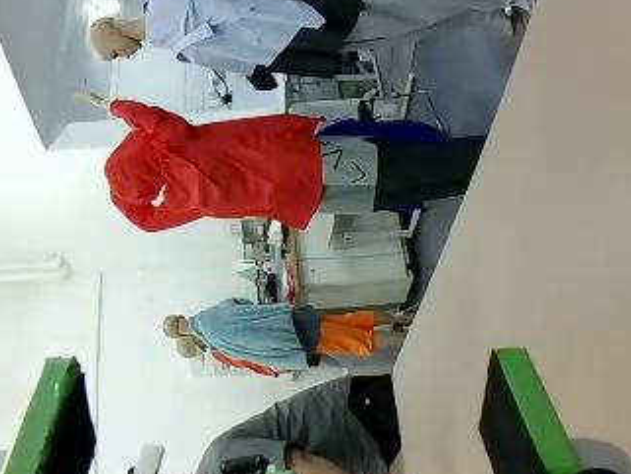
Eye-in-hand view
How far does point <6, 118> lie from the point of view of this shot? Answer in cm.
389.3 cm

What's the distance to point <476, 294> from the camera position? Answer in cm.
82.5 cm

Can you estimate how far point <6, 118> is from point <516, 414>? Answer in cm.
426.7 cm

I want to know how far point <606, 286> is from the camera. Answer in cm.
51.0 cm

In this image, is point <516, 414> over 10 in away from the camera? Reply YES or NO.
NO

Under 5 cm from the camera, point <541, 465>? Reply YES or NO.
NO

